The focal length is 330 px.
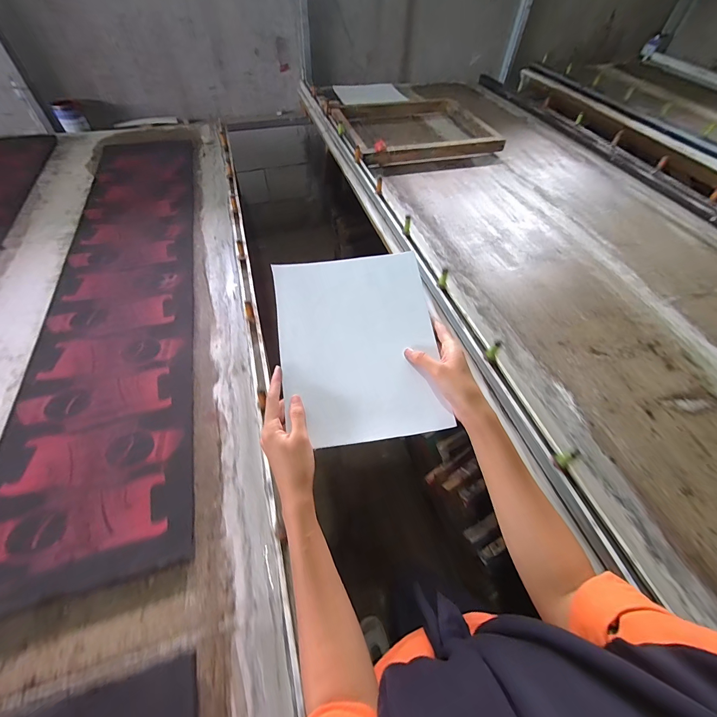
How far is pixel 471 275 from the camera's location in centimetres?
73.6

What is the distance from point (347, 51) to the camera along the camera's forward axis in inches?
66.63

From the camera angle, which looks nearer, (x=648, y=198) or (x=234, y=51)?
(x=648, y=198)

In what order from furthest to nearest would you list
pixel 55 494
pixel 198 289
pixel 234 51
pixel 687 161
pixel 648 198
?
pixel 234 51, pixel 687 161, pixel 648 198, pixel 198 289, pixel 55 494

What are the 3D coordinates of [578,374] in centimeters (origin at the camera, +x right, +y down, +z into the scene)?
(39.8, 2.9, 59.5)

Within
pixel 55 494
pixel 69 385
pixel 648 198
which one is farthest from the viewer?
pixel 648 198

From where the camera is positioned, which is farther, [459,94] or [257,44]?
[257,44]

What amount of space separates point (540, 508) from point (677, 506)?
295 millimetres

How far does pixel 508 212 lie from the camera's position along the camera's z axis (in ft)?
2.939

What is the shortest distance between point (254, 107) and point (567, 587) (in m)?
2.230

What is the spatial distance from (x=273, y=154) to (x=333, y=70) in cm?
52.8

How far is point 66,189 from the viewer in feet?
3.241

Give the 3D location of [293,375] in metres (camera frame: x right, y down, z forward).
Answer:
(-0.080, 0.021, 0.408)

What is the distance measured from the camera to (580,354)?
2.038 feet

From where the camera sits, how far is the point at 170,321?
688 mm

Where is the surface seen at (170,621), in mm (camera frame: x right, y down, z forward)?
(-235, 329, 413)

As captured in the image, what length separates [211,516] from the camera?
0.485 meters

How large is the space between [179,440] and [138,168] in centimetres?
98.6

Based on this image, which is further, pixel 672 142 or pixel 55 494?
pixel 672 142

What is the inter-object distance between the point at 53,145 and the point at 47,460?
128.4 centimetres

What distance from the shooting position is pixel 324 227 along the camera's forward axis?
213.8 centimetres

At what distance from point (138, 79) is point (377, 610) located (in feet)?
7.833

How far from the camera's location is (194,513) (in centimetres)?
48.5
